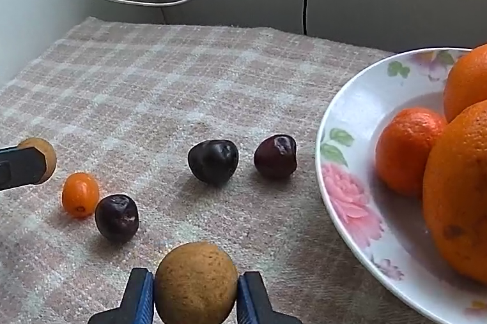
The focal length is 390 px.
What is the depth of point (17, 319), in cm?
19.0
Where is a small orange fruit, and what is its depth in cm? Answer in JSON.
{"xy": [405, 144], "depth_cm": 15.2}
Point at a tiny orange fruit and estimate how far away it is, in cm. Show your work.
Position in the image: (78, 198)
Edge pixels: (80, 171), (80, 218)
Size in the image = 218 - 171 = 47 px
Physical size ≈ 2.8 cm
Distance from the camera = focal length · physical size / size in the image = 390 · 2.8 / 47 = 23.2 cm
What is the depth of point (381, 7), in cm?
34.3
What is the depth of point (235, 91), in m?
0.271
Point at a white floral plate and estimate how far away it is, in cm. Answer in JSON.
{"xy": [380, 224], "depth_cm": 15.0}
